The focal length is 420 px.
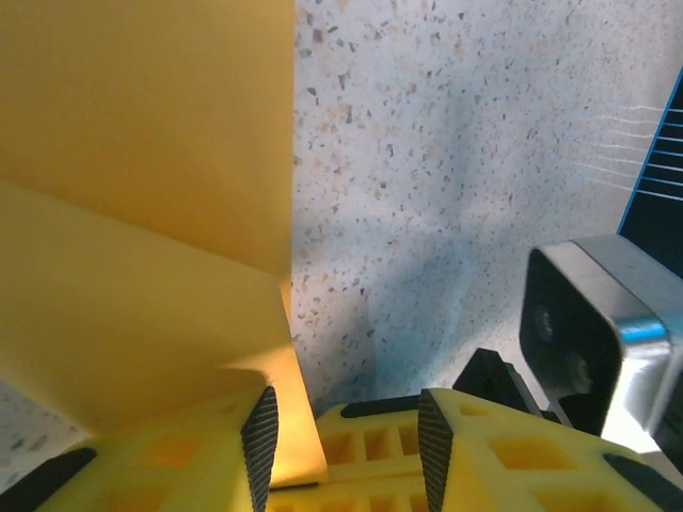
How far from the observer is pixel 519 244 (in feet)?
0.80

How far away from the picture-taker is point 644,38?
306 millimetres

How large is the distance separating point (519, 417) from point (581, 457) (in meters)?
0.01

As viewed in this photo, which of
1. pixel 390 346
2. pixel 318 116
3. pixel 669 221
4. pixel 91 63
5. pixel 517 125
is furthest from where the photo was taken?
pixel 669 221

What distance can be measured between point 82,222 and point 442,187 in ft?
0.40

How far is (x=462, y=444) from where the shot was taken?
0.07m

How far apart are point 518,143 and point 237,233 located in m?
0.16

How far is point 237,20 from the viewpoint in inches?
3.07

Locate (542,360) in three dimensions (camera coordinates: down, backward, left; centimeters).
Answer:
(3.0, -11.7, -5.7)

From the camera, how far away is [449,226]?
0.559ft

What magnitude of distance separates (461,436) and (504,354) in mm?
257

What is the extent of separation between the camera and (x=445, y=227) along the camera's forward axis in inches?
6.62

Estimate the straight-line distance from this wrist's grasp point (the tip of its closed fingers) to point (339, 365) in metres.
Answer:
0.05

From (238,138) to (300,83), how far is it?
2.1cm

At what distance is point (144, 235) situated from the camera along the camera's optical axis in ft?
0.24

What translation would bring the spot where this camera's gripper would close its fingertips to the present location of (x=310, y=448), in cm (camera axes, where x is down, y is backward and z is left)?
(1.5, -1.2, 0.9)

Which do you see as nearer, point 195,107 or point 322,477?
point 195,107

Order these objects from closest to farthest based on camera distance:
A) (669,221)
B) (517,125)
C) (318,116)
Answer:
(318,116)
(517,125)
(669,221)

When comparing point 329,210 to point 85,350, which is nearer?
point 85,350

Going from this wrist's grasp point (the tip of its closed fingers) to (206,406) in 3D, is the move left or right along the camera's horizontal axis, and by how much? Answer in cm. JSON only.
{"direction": "left", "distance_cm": 2.7}

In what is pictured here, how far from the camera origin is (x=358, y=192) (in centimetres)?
12.1

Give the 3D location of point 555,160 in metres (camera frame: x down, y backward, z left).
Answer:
(-0.056, -0.244, -0.127)

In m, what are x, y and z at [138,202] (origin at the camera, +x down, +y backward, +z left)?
(-0.009, -0.073, 0.036)

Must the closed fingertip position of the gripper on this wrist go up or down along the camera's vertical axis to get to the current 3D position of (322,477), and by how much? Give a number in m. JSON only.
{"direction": "down", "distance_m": 0.026}

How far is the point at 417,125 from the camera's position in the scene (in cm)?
13.2

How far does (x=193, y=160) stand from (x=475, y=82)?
0.11m
